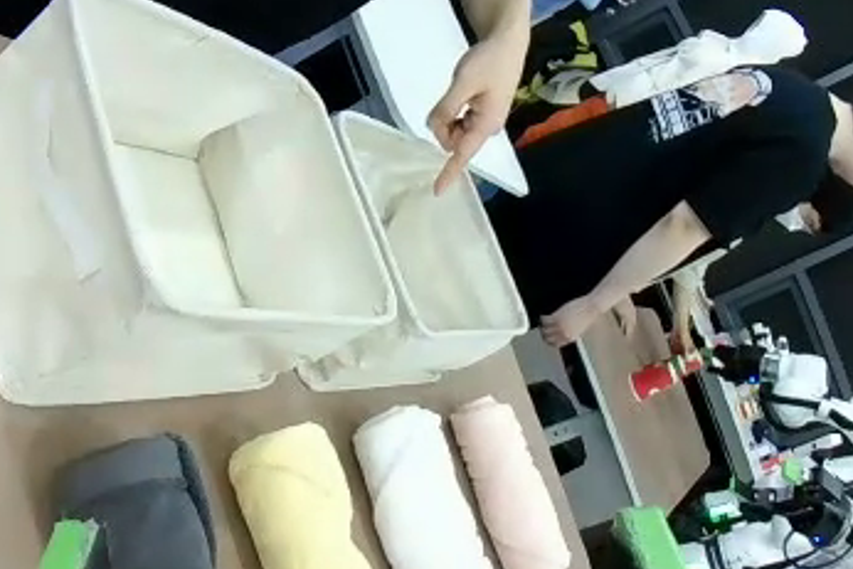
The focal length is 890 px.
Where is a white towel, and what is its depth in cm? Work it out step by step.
Position in the image: (425, 516)
Opposite edges: (380, 541), (469, 510)
Span in the image = √((469 - 380)² + (541 - 510)²) = 94 px
Real span ≈ 8.1 cm
Depth = focal length × real span / span in the image = 890 × 8.1 / 94 = 76.7 cm
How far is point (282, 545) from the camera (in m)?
0.588
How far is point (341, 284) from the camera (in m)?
0.684
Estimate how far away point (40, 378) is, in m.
0.487
